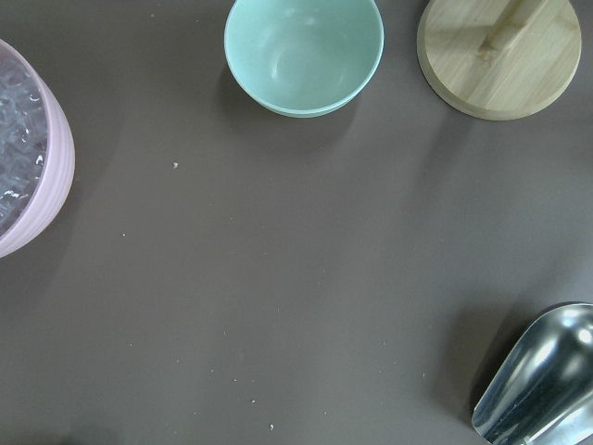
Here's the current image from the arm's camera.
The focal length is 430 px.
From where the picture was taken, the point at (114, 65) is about 42.7 centimeters away.
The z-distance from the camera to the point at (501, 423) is 35.6 centimeters.
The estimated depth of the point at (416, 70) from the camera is 41.0 centimeters.
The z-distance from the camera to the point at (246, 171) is 40.7 centimeters.
